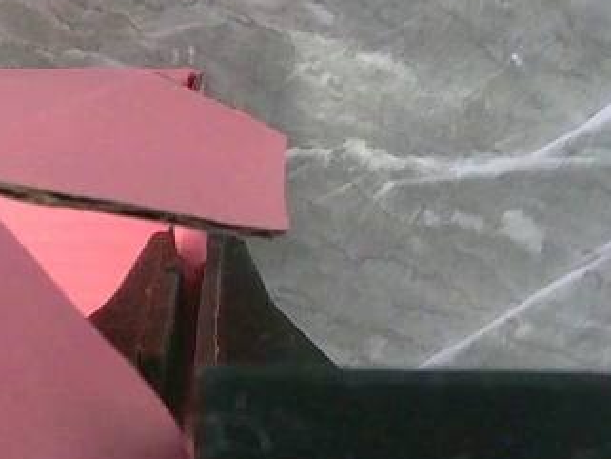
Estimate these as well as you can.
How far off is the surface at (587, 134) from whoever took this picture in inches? 5.7 inches
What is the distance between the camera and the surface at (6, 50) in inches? 5.7 inches
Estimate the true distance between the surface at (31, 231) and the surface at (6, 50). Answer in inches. 1.3 inches
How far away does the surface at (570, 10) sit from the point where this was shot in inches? 5.4 inches
